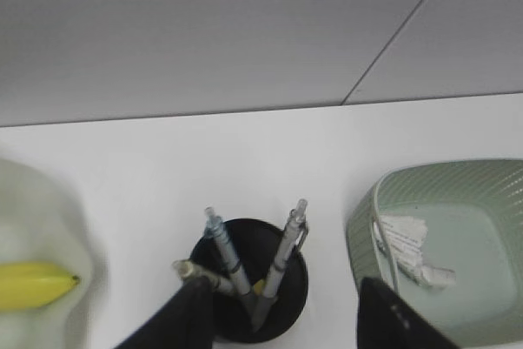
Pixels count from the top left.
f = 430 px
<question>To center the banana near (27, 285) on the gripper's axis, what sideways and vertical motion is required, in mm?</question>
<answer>The gripper should go 174 mm left and 93 mm down.</answer>
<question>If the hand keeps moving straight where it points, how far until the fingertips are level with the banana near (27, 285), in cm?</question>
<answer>15.2 cm along the approach axis.</answer>
